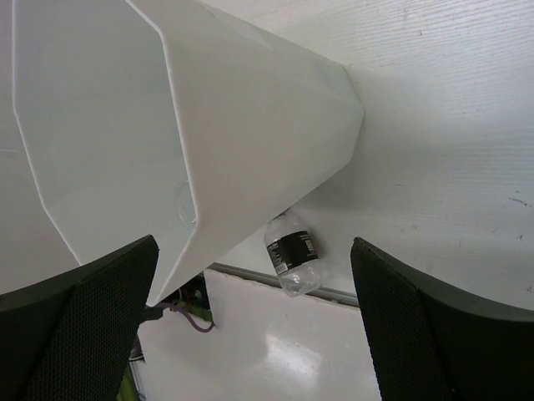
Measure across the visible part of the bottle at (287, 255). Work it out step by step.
Physical span ~ 5.9 cm
Edge pixels: (272, 261), (313, 245)
Span in the image = sqrt((313 - 272)**2 + (261 - 245)**2) = 44 px
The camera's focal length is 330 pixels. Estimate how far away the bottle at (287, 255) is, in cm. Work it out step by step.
Depth = focal length * physical span / span in the image = 330 * 5.9 / 44 = 44.3 cm
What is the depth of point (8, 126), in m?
0.72
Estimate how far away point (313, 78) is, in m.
0.27
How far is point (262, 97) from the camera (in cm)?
19.7
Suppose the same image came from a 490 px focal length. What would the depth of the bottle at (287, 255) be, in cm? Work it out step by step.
Depth = focal length * physical span / span in the image = 490 * 5.9 / 44 = 65.7 cm
